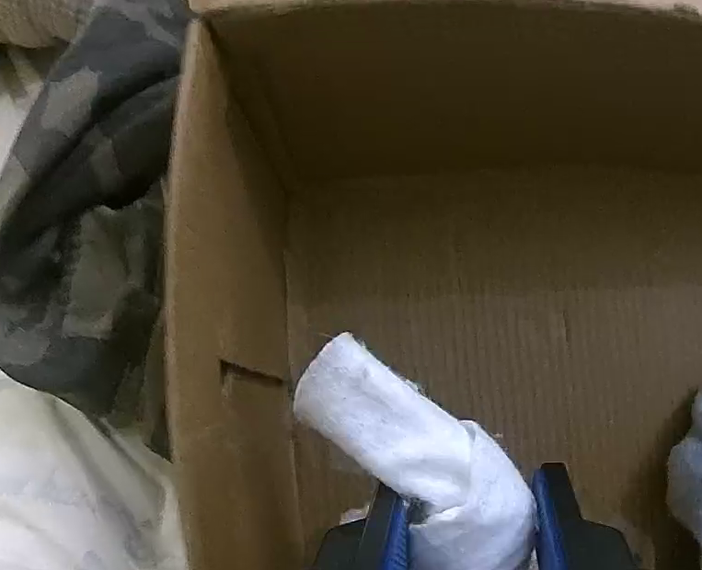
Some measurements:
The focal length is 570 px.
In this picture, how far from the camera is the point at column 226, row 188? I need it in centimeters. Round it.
Approx. 15 centimeters.
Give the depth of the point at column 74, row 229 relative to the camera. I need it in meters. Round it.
Approx. 0.22 meters.
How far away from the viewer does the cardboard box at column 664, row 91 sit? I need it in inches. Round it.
Approx. 6 inches.
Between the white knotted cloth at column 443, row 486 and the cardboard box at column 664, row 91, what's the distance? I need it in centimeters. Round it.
Approx. 14 centimeters.
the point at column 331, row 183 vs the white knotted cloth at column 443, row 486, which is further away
The point at column 331, row 183.
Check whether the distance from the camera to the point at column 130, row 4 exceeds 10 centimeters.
Yes.
